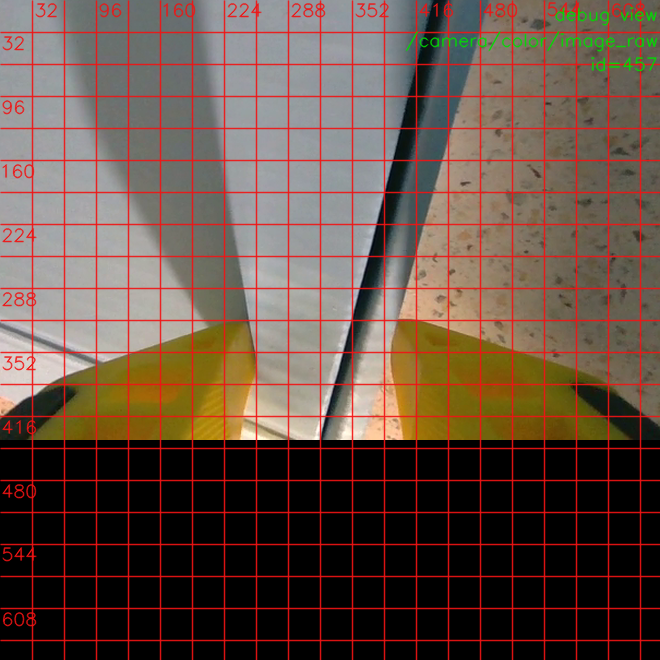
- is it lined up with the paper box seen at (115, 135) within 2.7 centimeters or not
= No.
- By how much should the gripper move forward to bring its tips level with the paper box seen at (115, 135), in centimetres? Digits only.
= 2.0
